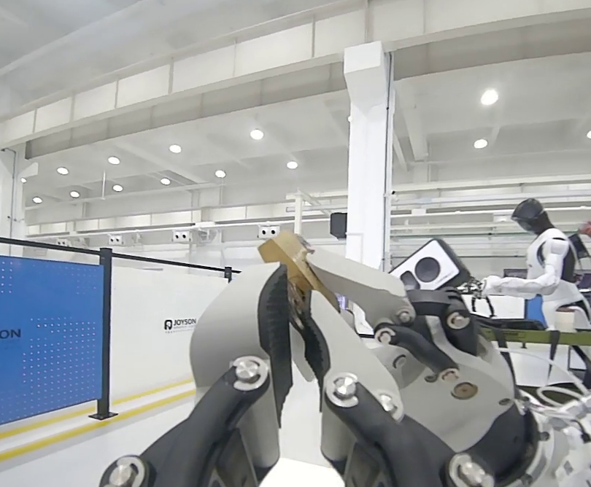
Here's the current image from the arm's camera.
The distance between the lens and the key at pixel column 299, row 286 is 0.5 ft.
Measured from the camera, the farther of the surface at column 101, row 379 and the surface at column 411, row 470 is the surface at column 101, row 379.
The surface at column 287, row 60 has a depth from the camera of 14.1 ft.
The surface at column 49, row 122 is at a depth of 18.1 ft.
